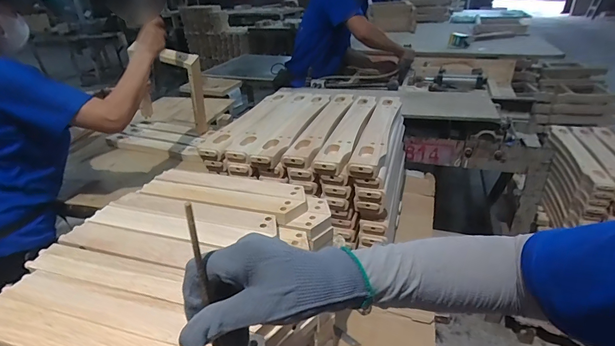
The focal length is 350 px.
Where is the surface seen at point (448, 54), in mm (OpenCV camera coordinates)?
(915, -772, 2261)

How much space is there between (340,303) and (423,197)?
0.988 metres

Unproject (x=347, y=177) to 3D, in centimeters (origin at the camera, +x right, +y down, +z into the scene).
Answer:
(8.6, 0.9, 74.3)

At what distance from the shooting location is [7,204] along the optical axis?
0.929 m

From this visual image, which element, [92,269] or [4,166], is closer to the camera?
[92,269]

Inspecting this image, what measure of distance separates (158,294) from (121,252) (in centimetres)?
10.8

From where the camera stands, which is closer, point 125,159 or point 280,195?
point 280,195

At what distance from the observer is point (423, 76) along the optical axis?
6.881 feet

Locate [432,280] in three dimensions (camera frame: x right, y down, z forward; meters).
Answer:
(0.107, 0.092, 0.298)

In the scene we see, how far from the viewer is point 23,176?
915 mm

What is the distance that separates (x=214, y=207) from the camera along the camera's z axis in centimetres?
54.7

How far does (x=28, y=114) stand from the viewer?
85.5 centimetres

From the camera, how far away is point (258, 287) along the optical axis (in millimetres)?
240

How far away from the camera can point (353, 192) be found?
30.27 inches

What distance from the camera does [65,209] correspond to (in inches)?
41.26

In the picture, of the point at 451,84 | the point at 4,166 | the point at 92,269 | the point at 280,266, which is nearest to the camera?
the point at 280,266

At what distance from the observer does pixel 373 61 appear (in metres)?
2.116

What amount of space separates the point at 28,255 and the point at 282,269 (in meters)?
1.042

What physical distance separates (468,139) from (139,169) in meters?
1.149

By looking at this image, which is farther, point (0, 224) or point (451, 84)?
point (451, 84)

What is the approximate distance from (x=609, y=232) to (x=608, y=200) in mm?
1200

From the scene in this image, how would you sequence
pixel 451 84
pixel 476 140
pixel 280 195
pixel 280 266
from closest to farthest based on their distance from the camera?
pixel 280 266
pixel 280 195
pixel 476 140
pixel 451 84

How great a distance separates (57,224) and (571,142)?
1874 millimetres
